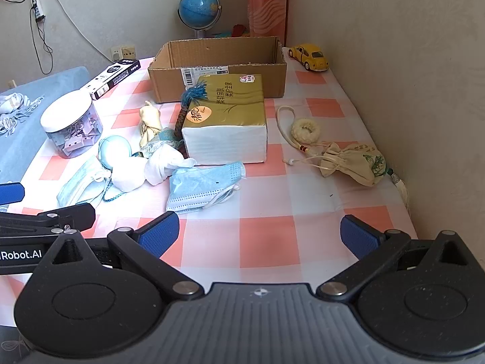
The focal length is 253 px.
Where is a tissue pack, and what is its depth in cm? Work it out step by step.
Pixel: (225, 127)
Edge pixels: (184, 121), (265, 117)
Size in pixels = sqrt((265 - 184)**2 + (121 - 117)**2) = 81 px
Actual size ~ 9.2 cm
Distance = focal length * actual size / size in pixels = 253 * 9.2 / 81 = 28.7 cm
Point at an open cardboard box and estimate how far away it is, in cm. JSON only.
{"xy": [219, 68], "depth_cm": 37.0}
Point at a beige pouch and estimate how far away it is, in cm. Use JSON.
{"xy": [353, 163], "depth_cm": 26.5}
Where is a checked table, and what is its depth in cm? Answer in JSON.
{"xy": [269, 229], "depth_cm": 24.5}
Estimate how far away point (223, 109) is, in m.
0.29
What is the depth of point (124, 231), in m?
0.09
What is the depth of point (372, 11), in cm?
31.1
